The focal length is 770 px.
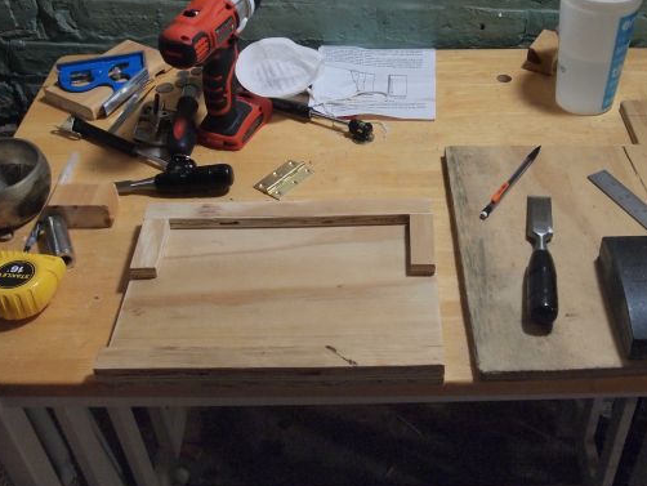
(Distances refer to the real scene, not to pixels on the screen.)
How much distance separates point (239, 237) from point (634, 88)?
2.24ft

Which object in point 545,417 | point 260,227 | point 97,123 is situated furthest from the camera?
point 545,417

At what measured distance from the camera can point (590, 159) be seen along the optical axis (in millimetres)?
1016

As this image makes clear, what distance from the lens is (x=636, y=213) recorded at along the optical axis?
93 centimetres

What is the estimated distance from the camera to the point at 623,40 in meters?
1.05

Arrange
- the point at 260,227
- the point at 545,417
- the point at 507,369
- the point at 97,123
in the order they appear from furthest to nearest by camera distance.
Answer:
the point at 545,417 → the point at 97,123 → the point at 260,227 → the point at 507,369

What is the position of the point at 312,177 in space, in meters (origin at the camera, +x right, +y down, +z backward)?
(-0.01, -0.09, -1.06)

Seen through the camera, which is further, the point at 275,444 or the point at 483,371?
the point at 275,444

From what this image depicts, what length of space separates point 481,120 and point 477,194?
8.1 inches

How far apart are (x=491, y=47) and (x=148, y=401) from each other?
87 cm

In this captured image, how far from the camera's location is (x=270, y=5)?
1335 mm

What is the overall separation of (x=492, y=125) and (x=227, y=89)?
15.5 inches

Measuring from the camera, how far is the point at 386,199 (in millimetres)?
959

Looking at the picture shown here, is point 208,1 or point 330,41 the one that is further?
point 330,41

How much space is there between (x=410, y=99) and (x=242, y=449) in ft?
3.01

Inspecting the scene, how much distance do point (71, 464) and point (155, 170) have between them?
63 centimetres

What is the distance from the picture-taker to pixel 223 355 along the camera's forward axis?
812 millimetres

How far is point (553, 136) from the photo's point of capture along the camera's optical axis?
1100 millimetres

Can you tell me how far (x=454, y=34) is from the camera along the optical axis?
4.40 feet

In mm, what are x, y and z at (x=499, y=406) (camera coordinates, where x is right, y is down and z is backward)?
(406, 377, -1751)

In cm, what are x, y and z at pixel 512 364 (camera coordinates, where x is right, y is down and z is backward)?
(20, 13, -79)

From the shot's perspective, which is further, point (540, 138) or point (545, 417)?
point (545, 417)

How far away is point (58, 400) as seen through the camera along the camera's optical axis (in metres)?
0.88
